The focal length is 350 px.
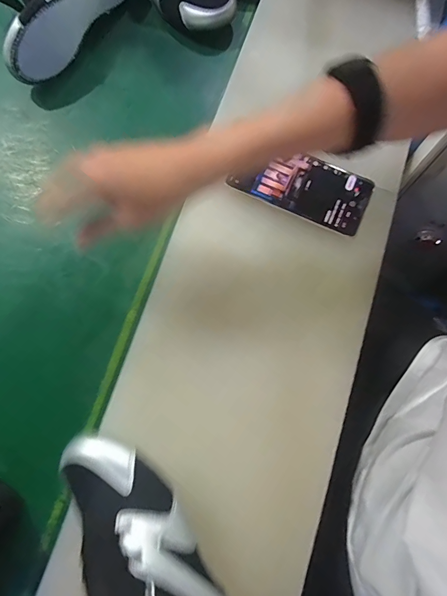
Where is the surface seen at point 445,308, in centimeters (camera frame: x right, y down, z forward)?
(36.4, 1.5, 60.0)

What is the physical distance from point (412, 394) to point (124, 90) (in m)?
0.55

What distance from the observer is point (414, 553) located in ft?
1.05

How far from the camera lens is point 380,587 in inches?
15.58

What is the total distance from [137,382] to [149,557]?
0.16m

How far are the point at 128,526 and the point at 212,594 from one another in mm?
87

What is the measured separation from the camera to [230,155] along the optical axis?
254 millimetres

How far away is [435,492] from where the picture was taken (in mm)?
313

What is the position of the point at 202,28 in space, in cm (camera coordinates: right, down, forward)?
(-3.0, -38.8, 47.4)

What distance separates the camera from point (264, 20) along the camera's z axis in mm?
443

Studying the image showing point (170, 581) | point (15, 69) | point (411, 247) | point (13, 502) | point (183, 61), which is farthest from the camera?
point (411, 247)

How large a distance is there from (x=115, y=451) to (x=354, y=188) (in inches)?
14.63

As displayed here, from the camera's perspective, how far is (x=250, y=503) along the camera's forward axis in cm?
38.0

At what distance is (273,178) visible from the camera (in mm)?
401

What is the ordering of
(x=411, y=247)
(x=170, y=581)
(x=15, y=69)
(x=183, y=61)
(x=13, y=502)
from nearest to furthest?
(x=170, y=581)
(x=13, y=502)
(x=15, y=69)
(x=183, y=61)
(x=411, y=247)

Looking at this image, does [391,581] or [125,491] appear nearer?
[125,491]

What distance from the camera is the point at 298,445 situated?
16.02 inches

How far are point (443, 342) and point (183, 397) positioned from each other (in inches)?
12.63

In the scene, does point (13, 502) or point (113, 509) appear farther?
point (13, 502)

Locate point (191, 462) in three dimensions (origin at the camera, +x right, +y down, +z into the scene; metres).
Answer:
(-0.035, 0.175, 0.381)

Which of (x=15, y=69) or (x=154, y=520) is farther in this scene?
(x=15, y=69)

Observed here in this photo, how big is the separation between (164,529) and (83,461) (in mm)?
89

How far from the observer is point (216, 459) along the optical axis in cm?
38.9
